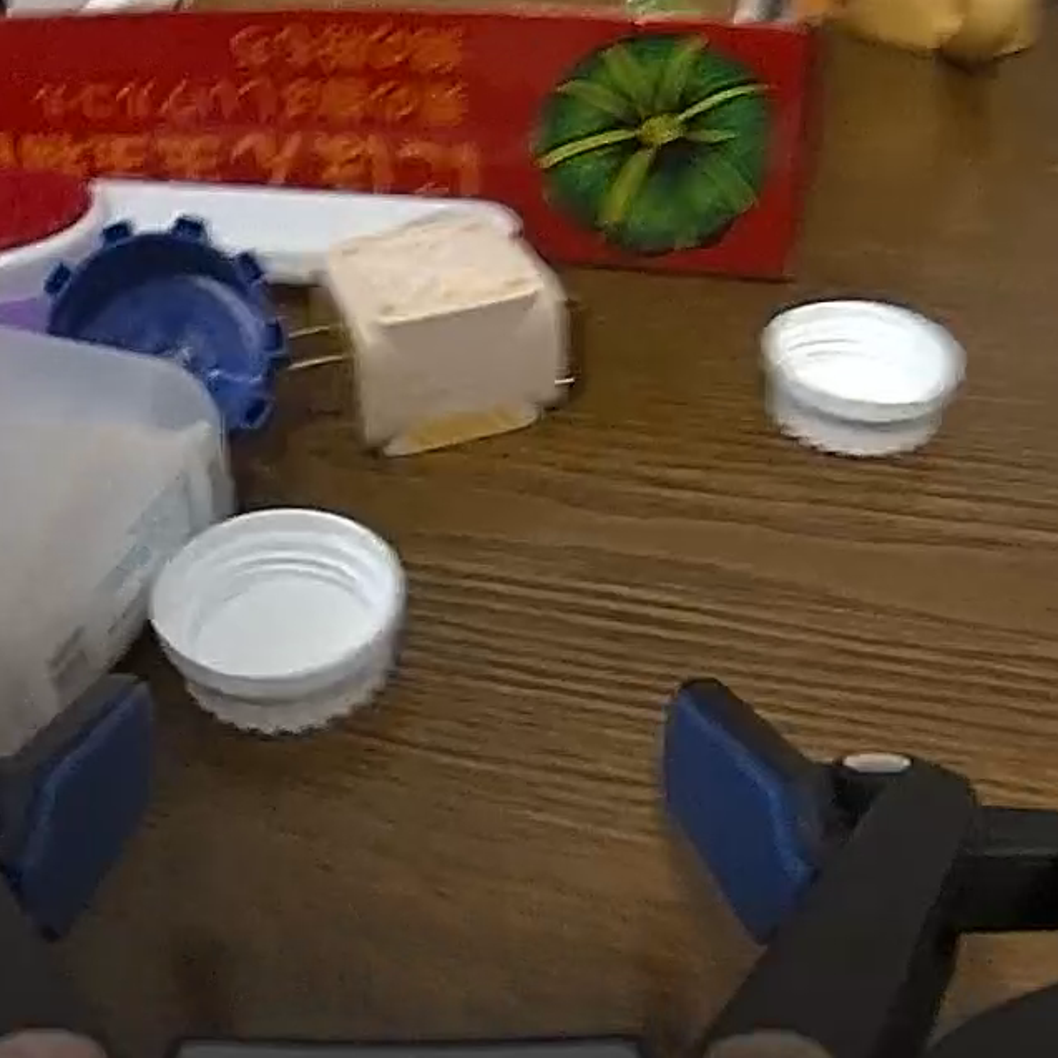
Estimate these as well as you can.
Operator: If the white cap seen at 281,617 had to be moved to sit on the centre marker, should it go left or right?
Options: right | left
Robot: right
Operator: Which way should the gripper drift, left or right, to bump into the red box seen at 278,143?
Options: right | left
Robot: left
